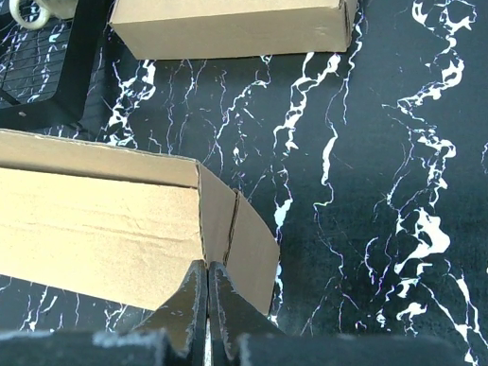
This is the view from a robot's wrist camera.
> Need to know: does aligning with the cardboard near (99, 220) require a leftward move of the jaws? Reply YES or NO.
YES
> is the gripper right of the box near (161, 25)
Reply YES or NO.
YES
> What is the projected distance from the fingertips to the box near (161, 25) along the approach direction? (in cm)
34.0
> How far ahead of your fingertips is the cardboard near (99, 220), counting only the way the gripper faces? (in cm)
5.5
